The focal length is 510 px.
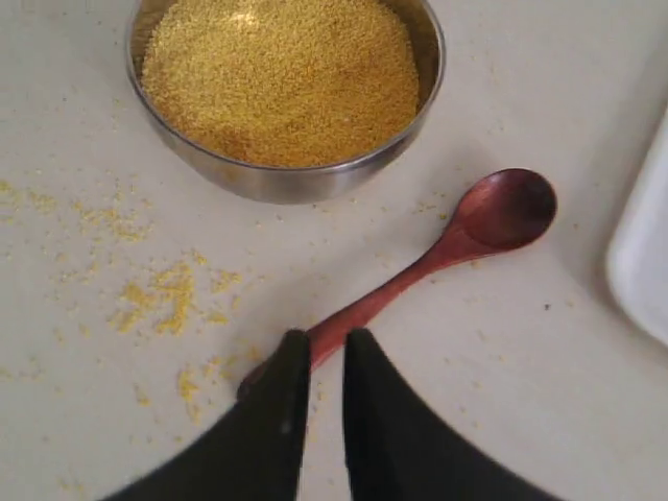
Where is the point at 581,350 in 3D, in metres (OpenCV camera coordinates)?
(0.114, 0.055, 0.237)

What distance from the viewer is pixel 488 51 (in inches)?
12.89

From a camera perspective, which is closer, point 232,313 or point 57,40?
point 232,313

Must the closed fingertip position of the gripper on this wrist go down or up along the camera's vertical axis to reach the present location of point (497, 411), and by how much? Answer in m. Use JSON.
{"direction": "down", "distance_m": 0.046}

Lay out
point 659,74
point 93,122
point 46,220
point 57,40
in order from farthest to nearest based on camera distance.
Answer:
point 659,74
point 57,40
point 93,122
point 46,220

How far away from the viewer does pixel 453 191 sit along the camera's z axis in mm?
275

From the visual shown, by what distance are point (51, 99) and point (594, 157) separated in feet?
0.991

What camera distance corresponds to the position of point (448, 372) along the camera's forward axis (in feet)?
0.748

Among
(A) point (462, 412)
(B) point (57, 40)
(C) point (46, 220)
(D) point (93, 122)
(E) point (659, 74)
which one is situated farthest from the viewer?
(E) point (659, 74)

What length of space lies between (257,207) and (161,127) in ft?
0.232

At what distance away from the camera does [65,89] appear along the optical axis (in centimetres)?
28.6

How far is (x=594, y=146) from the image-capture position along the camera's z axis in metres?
0.297

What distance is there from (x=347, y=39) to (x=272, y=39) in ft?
0.123

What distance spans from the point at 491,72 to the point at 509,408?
0.200 metres

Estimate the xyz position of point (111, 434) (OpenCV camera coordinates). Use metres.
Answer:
(-0.089, 0.083, 0.209)

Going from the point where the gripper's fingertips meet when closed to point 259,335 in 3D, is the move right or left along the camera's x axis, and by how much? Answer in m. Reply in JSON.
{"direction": "left", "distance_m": 0.032}

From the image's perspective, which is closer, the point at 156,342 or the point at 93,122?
the point at 156,342

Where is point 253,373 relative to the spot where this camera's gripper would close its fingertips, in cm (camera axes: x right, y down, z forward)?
(-3.2, 2.9, 9.6)

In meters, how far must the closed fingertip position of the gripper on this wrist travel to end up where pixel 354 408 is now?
0.018

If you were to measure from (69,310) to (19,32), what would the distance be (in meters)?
0.179

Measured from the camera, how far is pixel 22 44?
298 mm

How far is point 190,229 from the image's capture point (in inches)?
9.95

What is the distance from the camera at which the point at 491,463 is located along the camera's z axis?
0.069 metres

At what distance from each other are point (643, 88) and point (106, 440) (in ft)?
1.155

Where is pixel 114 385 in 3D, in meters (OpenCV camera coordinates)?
(-0.091, 0.066, 0.217)

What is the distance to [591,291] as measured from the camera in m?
0.252

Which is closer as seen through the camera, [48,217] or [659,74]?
[48,217]
